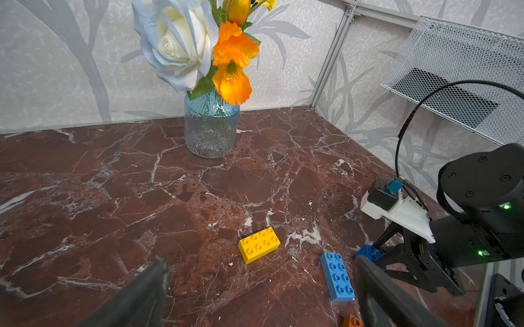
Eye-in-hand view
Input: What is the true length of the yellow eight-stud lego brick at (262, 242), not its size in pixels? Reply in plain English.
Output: My estimate is 2.6 in.
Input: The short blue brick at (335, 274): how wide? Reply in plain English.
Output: Maybe 1.4 in.
